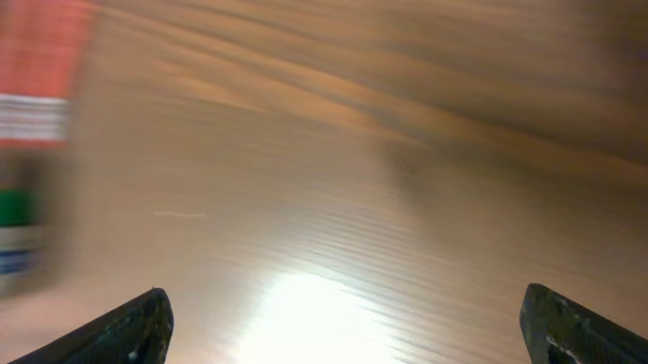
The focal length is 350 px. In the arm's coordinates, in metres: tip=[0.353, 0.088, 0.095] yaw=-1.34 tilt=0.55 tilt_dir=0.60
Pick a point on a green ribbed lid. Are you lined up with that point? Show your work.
Green ribbed lid: pixel (19, 202)
Spot straight below the gripper: (381, 266)
Offset right in the picture ≈ -0.278 m
Offset up in the picture ≈ 0.039 m
Picture right, in the arm's axes = (cos(yaw), sin(yaw)) = (cos(-1.34), sin(-1.34)) = (0.229, -0.973)
Picture up, in the arm's axes = (-sin(yaw), cos(yaw)) = (0.973, 0.229)
Move = offset right * picture right + offset up * picture up = -0.278 * (0.229, -0.973) + 0.039 * (0.973, 0.229) = (-0.026, 0.279) m
Goal = tip + move = (0.353, 0.088) + (-0.026, 0.279) = (0.327, 0.367) m
Length of the move = sqrt((-0.026)^2 + 0.279^2) = 0.280 m
Lined up (within 0.02 m)? 0.280 >= 0.02, so no
